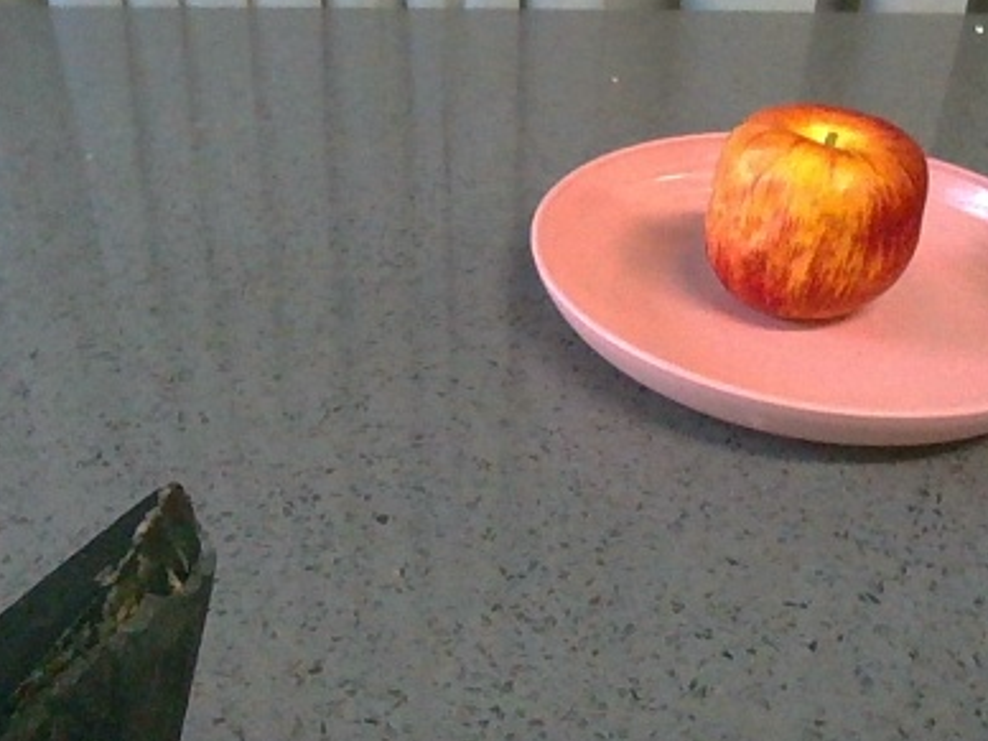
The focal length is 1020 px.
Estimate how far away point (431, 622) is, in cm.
23.5
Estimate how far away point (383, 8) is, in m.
0.729
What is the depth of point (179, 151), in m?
0.493
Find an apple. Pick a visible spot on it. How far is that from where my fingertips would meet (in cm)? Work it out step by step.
Where the fingertips would meet: at (605, 499), depth ≈ 10.2 cm
Apple: at (816, 212), depth ≈ 30.6 cm
Ahead = object depth - fingertip depth = 30.6 - 10.2 = 20.4 cm
Right of the fingertips ≈ 8.2 cm
Down from the fingertips ≈ -4.3 cm
Straight-line distance = sqrt(ahead^2 + right^2 + down^2) = sqrt(20.4^2 + 8.2^2 + (-4.3)^2) = 22.4 cm
